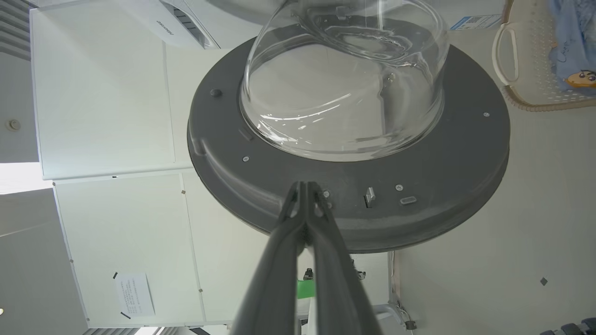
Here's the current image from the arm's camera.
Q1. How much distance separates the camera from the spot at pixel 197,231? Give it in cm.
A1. 105.9

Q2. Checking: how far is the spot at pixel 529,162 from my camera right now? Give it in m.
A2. 0.569

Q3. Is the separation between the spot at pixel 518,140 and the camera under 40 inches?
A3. yep

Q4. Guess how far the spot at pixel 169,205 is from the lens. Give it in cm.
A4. 103.5

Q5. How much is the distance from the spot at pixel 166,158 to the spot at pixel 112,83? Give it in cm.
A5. 39.4

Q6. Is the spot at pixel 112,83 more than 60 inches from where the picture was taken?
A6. nope

